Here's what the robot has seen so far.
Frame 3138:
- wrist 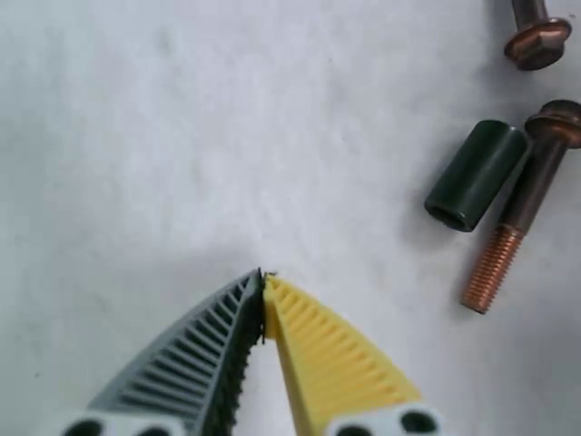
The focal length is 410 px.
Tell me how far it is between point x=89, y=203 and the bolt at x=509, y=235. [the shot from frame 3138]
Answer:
Close to 14.4 cm.
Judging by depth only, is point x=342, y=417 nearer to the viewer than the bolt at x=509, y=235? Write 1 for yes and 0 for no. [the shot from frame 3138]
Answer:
1
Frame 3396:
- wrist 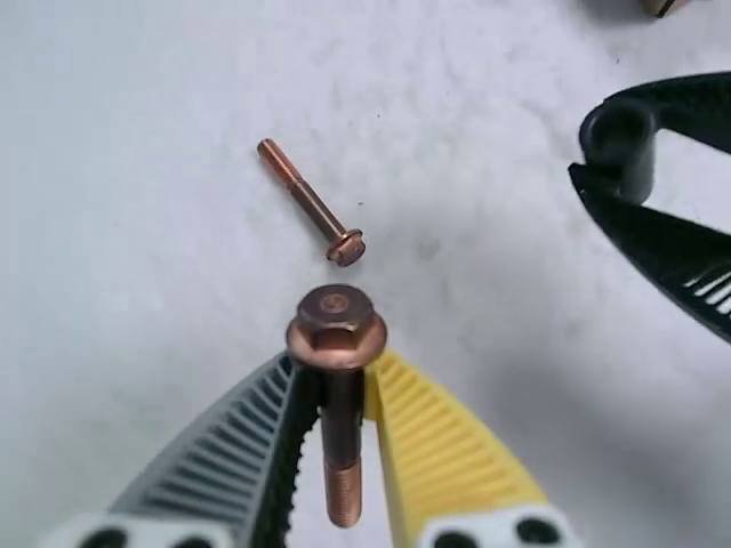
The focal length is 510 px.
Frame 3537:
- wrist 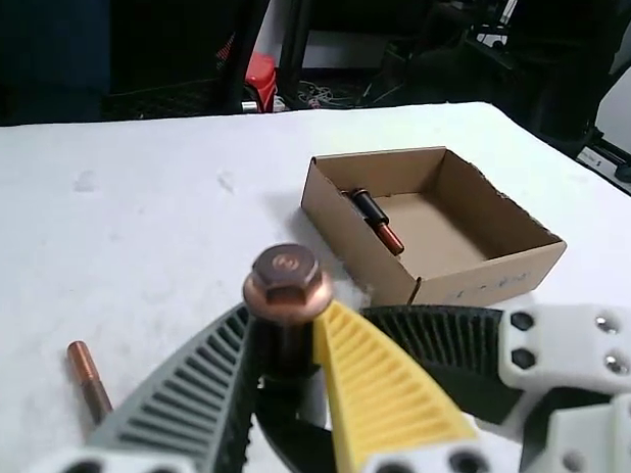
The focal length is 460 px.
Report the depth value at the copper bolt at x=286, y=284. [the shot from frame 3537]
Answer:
It's about 10.6 cm away.
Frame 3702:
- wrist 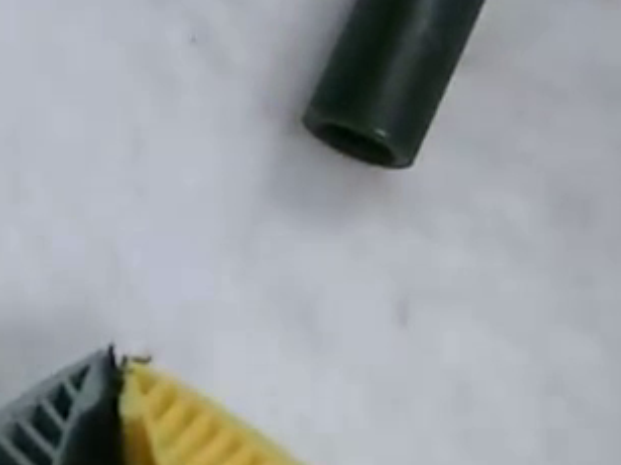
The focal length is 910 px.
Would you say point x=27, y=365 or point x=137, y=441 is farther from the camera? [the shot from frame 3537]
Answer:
It would be point x=27, y=365.
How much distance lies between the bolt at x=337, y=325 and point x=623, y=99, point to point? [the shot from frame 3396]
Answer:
Straight line: 9.7 cm.
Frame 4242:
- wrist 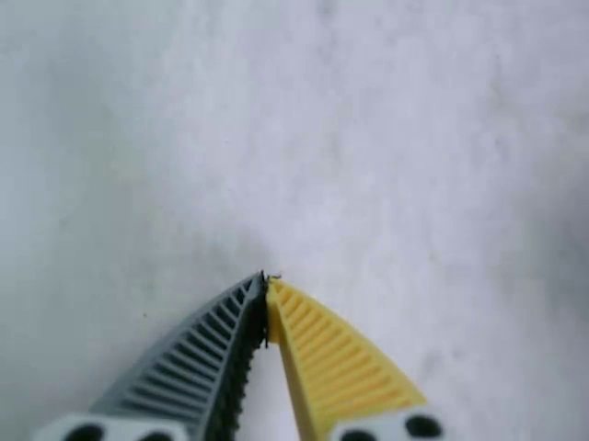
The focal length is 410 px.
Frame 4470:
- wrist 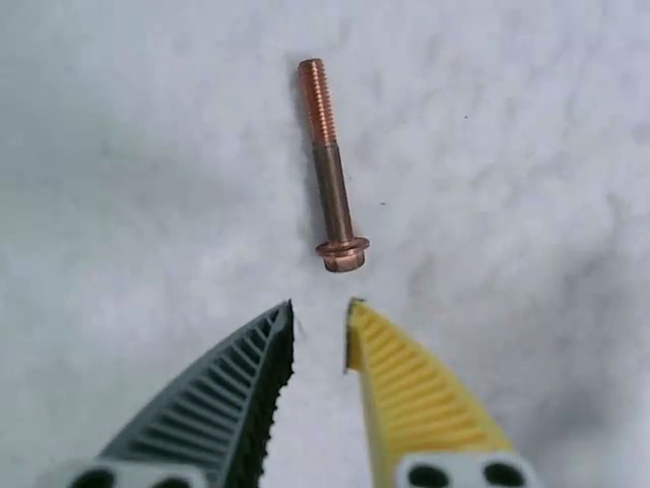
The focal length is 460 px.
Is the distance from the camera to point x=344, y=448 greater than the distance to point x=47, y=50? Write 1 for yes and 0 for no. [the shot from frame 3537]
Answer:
0
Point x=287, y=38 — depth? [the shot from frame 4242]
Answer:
It's roughly 15.0 cm from the lens.
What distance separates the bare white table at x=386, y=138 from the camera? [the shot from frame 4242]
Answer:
The bare white table at x=386, y=138 sits about 14.2 cm away.
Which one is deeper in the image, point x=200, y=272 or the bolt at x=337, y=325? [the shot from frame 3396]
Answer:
That's point x=200, y=272.
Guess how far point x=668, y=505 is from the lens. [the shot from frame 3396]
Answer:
Point x=668, y=505 sits about 21.7 cm away.
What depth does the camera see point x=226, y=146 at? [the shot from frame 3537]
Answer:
Roughly 45.4 cm.
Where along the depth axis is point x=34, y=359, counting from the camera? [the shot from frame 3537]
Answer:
Roughly 24.5 cm.
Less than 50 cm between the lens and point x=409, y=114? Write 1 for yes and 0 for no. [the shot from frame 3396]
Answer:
1
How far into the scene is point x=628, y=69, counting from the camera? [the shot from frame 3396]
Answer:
Close to 23.6 cm.
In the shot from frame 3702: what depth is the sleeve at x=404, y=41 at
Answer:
Approximately 13.2 cm.
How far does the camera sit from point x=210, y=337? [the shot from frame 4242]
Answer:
It's roughly 9.8 cm from the lens.
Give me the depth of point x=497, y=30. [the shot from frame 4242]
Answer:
That's 14.4 cm.
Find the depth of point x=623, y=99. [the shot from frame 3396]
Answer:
I'd say 13.3 cm.
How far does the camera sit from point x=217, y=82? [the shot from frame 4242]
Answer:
15.0 cm from the camera.
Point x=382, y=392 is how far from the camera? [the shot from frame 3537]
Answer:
About 8.9 cm from the camera.
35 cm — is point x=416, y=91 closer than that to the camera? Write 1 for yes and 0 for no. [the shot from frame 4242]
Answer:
1
